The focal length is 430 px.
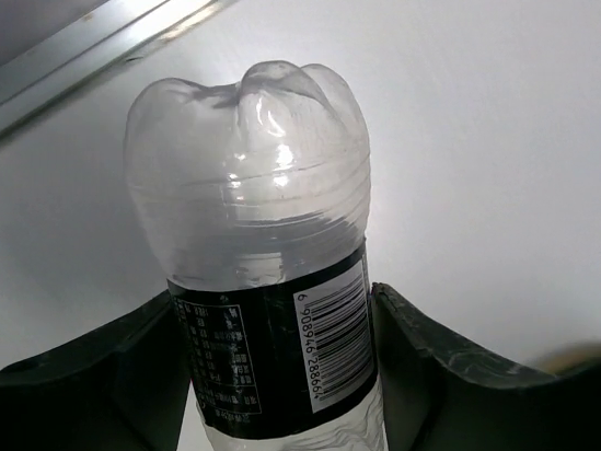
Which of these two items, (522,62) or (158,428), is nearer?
(158,428)

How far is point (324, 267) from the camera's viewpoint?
0.329ft

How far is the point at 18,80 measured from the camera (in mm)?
185

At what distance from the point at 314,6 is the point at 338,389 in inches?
6.68

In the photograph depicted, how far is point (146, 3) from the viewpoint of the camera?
189mm

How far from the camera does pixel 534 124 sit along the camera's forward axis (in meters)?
0.244

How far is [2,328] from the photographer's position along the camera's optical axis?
0.643 feet

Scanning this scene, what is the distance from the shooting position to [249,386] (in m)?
0.098

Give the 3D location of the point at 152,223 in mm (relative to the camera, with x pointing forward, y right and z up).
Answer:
(112, -38, 0)

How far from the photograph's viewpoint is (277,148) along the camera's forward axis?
110 mm

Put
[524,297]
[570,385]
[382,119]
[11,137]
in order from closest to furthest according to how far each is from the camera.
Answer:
[570,385] < [11,137] < [382,119] < [524,297]

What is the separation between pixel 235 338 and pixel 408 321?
4.1 cm

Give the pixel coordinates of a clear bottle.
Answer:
(250, 173)

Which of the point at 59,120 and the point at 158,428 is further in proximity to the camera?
the point at 59,120

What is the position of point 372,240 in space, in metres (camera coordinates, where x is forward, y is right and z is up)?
(0.234, 0.039, -0.008)

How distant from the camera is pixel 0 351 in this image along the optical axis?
19.8cm

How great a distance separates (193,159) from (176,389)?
0.054m

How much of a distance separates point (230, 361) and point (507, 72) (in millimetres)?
217
